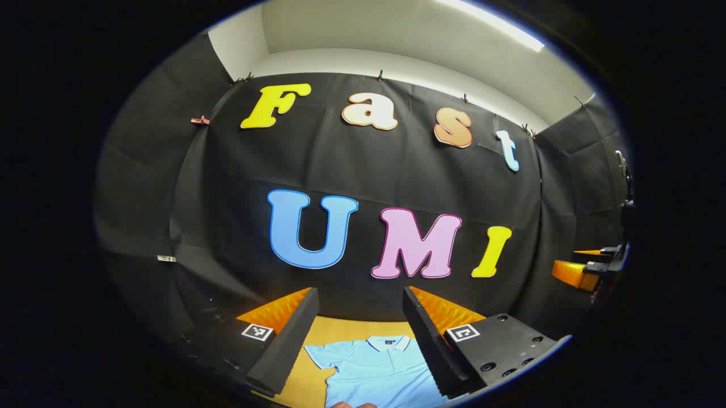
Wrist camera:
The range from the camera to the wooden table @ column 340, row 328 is 60 cm.
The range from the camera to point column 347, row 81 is 69 cm.
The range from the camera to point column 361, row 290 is 65 cm.
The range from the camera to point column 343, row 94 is 68 cm.
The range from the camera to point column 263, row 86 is 67 cm.
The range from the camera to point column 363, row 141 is 68 cm.
